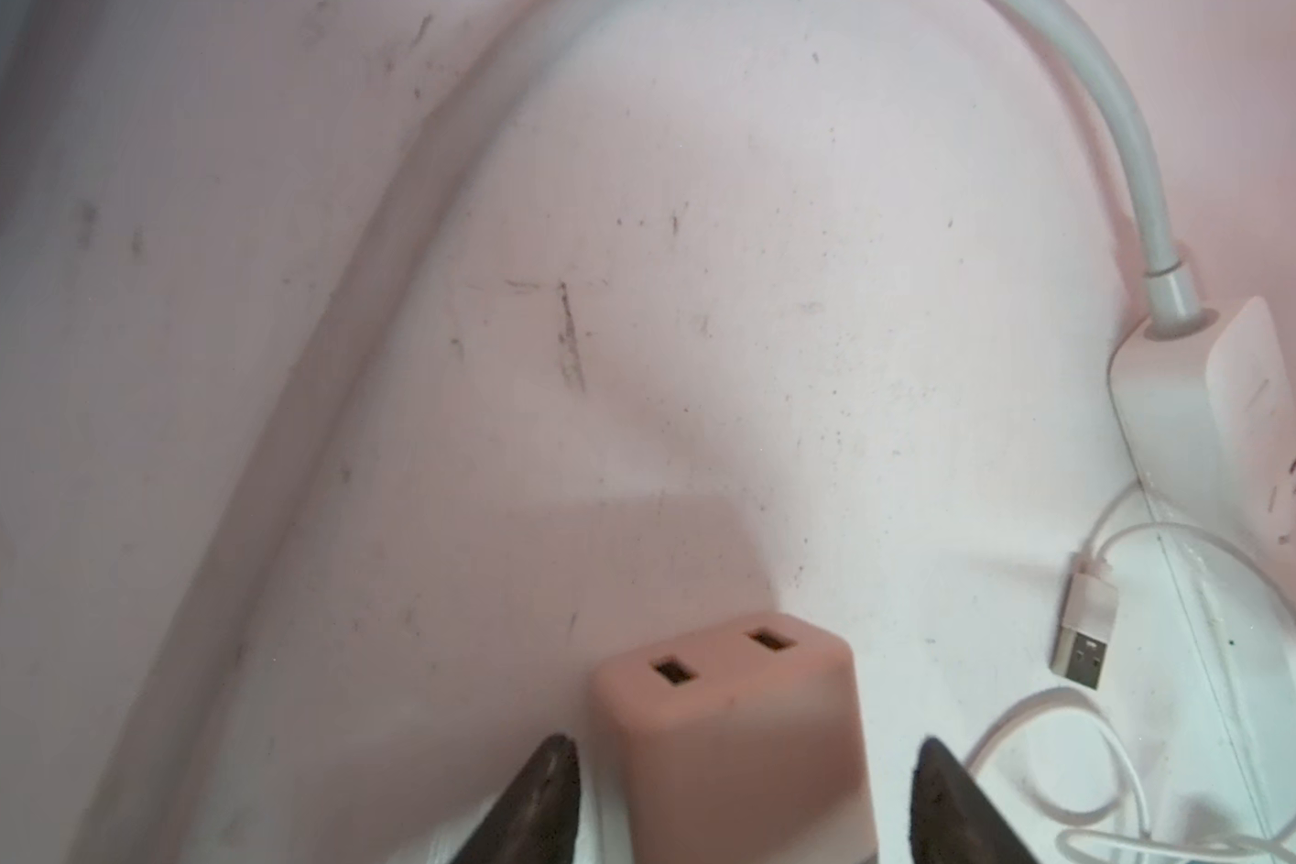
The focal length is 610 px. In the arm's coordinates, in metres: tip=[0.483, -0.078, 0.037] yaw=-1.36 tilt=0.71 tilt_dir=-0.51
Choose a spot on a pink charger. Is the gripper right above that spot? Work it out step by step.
Pink charger: pixel (731, 797)
Going straight down, the gripper lands at: (738, 771)
Gap right in the picture ≈ -0.002 m
Gap up in the picture ≈ -0.002 m
Picture right, in the arm's axes = (cos(yaw), sin(yaw)) = (cos(-1.36), sin(-1.36)) = (0.209, -0.978)
Picture up, in the arm's axes = (-sin(yaw), cos(yaw)) = (0.978, 0.209)
Move = gap right × picture right + gap up × picture up = -0.002 × (0.209, -0.978) + (-0.002) × (0.978, 0.209) = (-0.002, 0.002) m
Target = tip + move = (0.483, -0.078) + (-0.002, 0.002) = (0.481, -0.076) m
Distance to move = √((-0.002)² + 0.002²) = 0.003 m
Lined up (within 0.02 m)? 0.003 < 0.02, so yes
